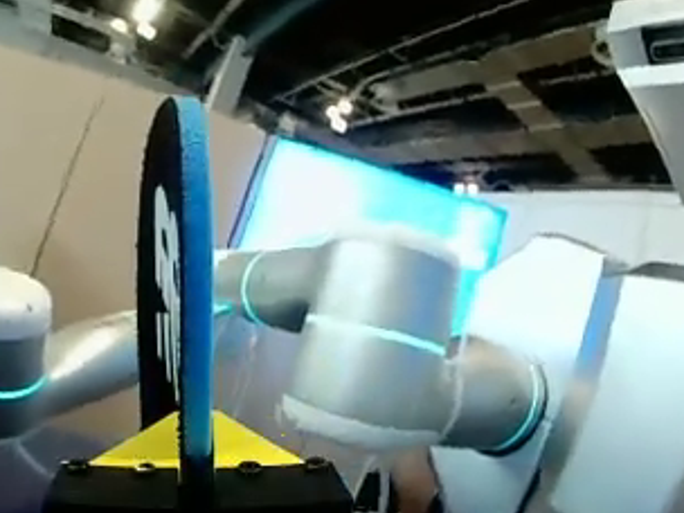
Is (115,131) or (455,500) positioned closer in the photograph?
(455,500)

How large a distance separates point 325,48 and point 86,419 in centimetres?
623.1

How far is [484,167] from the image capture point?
8.18 metres

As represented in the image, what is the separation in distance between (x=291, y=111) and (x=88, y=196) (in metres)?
6.84

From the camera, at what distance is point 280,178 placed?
1.97 m

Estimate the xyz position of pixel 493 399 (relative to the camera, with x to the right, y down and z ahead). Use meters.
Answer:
(0.157, 0.138, 0.443)

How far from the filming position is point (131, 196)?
191.2 cm

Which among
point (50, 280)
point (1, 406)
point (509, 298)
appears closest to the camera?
point (1, 406)

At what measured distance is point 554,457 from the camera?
0.42 meters

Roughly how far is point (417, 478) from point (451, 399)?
103.70 inches

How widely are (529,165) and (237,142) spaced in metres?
6.99

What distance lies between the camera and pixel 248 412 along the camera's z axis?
231.5cm

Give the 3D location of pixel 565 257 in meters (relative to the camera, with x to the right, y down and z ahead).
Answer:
(0.271, 0.004, 0.525)

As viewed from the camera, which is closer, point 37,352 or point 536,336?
point 37,352

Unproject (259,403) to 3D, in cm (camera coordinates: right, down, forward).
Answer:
(-39.1, 75.5, 233.1)

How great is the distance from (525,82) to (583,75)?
91.0 cm

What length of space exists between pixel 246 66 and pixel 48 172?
18.740 feet

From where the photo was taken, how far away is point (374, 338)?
1.145ft

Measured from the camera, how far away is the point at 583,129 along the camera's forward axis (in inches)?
257.50

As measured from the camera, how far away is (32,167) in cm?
174.6

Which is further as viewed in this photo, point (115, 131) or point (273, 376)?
point (273, 376)

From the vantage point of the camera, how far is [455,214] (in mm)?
1926

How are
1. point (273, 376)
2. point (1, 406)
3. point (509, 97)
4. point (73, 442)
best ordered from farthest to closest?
point (509, 97)
point (273, 376)
point (73, 442)
point (1, 406)
